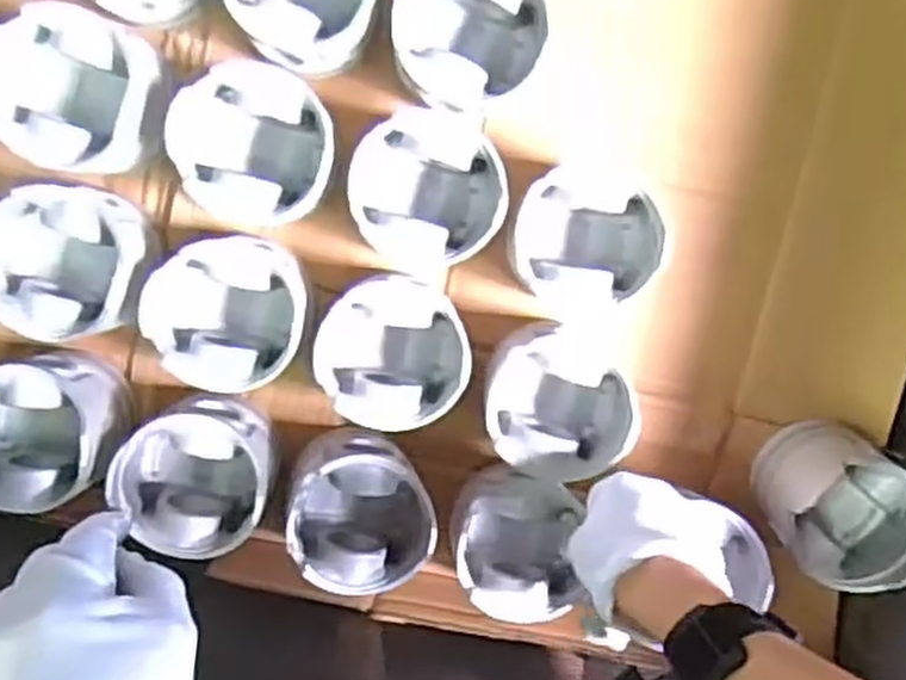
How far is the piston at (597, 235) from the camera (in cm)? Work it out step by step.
Edges: (510, 235), (667, 235)
True size ≈ 10.2 cm
Size in pixels = 667 − 510 = 157 px
Focal length ≈ 910 px
Distance from the camera = focal length × true size ÷ size in pixels = 910 × 10.2 ÷ 157 = 59.1 cm
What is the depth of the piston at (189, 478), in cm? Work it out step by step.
Edges: (105, 477), (272, 477)
True size ≈ 10.9 cm
Size in pixels = 272 − 105 = 167 px
Distance from the camera = focal length × true size ÷ size in pixels = 910 × 10.9 ÷ 167 = 59.4 cm
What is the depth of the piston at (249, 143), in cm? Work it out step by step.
Edges: (163, 142), (335, 142)
True size ≈ 10.8 cm
Size in pixels = 335 − 163 = 172 px
Distance from the camera = focal length × true size ÷ size in pixels = 910 × 10.8 ÷ 172 = 57.1 cm
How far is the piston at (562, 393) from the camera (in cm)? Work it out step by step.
Edges: (562, 323), (563, 483)
True size ≈ 10.5 cm
Size in pixels = √((563 − 562)² + (483 − 323)²) = 160 px
Distance from the camera = focal length × true size ÷ size in pixels = 910 × 10.5 ÷ 160 = 59.7 cm
